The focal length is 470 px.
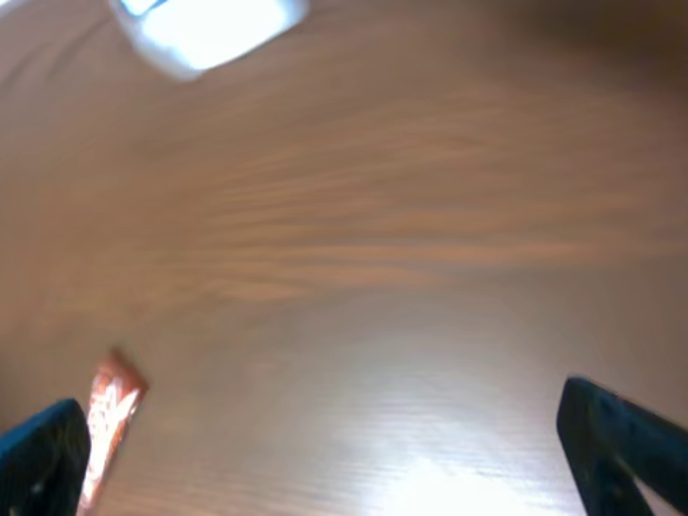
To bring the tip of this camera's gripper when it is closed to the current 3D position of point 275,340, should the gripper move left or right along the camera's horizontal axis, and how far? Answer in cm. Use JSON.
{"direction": "left", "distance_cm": 4.7}

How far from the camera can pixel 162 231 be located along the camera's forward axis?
0.403 meters

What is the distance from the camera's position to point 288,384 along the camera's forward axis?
361 millimetres

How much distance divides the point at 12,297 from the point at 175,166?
0.825 ft

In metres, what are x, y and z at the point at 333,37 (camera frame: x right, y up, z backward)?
(-0.009, 0.166, -0.350)

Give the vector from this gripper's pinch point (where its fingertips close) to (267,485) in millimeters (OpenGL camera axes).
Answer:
(-55, -147, -273)

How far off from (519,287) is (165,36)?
0.361m

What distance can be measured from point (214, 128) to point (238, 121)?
2.4 centimetres

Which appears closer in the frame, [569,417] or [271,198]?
[569,417]

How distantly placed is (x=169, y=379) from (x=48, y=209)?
22.2cm

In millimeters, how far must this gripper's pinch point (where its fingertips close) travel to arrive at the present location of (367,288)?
248

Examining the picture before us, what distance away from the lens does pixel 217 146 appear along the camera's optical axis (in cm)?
38.4

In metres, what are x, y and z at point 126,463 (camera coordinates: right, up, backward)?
(-0.202, -0.191, -0.417)

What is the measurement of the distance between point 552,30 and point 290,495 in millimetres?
377

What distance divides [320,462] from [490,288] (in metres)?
0.181

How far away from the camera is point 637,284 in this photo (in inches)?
11.28

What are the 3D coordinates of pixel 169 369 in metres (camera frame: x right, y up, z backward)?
(-0.154, -0.098, -0.400)

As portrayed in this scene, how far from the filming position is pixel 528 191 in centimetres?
30.6

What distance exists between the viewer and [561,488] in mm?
299

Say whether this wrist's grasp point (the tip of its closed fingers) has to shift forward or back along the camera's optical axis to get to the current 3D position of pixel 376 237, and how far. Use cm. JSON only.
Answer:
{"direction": "forward", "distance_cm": 24.4}

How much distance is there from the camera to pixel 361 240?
34.2cm

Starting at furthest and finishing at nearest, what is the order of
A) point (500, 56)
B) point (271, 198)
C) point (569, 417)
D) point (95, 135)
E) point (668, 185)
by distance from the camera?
point (95, 135), point (271, 198), point (500, 56), point (668, 185), point (569, 417)

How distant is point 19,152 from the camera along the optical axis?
467 mm

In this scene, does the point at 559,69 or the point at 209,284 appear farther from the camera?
the point at 209,284

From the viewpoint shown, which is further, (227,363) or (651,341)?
(227,363)

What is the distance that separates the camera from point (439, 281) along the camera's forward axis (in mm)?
324

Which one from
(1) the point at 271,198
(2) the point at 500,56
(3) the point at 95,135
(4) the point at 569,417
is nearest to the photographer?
(4) the point at 569,417
